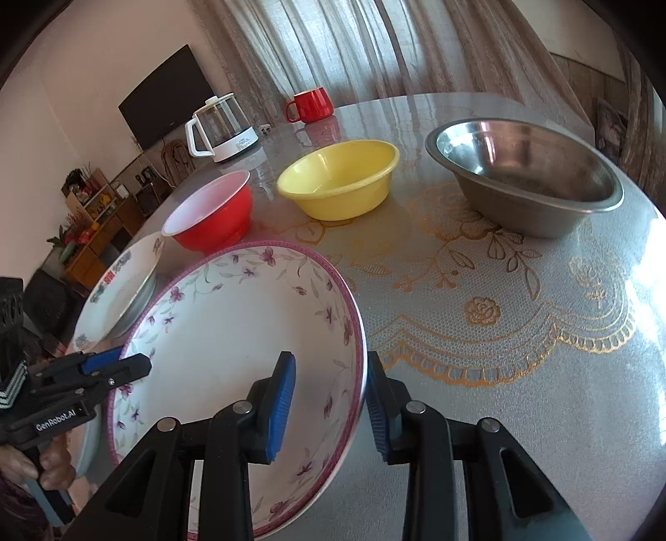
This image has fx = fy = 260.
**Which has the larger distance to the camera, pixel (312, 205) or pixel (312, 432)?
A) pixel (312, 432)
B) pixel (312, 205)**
B) pixel (312, 205)

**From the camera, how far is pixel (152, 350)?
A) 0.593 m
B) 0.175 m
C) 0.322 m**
B) 0.175 m

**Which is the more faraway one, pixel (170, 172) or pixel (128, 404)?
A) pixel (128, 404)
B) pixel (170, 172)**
B) pixel (170, 172)

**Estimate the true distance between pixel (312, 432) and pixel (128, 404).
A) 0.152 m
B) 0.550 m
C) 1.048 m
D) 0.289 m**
A) 0.152 m

